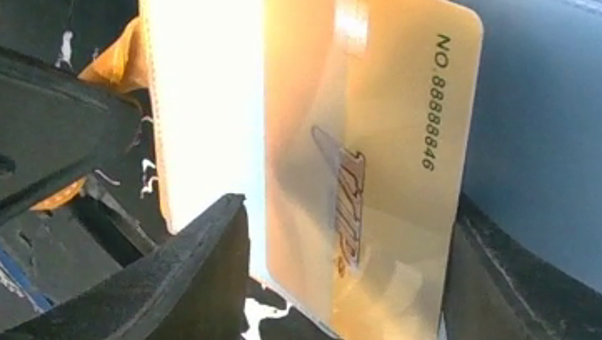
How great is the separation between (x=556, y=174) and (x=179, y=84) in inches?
3.49

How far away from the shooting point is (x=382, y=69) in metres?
0.127

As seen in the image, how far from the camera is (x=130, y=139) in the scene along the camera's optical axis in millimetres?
184

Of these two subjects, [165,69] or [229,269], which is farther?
[165,69]

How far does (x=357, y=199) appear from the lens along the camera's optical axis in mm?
145

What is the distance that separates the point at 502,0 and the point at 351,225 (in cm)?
5.6

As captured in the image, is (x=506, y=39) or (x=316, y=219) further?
(x=316, y=219)

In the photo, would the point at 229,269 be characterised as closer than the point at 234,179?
Yes

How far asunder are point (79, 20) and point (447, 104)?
0.125 meters

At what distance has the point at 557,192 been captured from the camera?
12.6 centimetres

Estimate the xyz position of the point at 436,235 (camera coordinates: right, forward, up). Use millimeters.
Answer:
(25, 133, -12)

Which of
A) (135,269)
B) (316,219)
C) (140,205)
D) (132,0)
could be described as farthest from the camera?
(140,205)

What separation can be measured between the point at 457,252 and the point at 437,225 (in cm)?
1.1

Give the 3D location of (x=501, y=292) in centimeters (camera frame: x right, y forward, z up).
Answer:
(2.6, 9.2, -1.5)

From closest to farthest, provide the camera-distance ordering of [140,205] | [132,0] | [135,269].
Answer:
[135,269] < [132,0] < [140,205]

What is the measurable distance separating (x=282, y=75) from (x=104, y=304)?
6.9 cm

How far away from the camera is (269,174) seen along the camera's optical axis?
163 mm

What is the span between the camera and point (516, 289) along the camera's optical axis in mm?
93

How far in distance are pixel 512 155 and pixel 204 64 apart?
72 millimetres

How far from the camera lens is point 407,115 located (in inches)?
4.99

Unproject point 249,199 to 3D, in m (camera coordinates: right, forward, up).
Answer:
(-0.012, 0.172, -0.007)

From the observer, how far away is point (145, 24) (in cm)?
17.2

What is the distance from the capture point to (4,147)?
0.162m
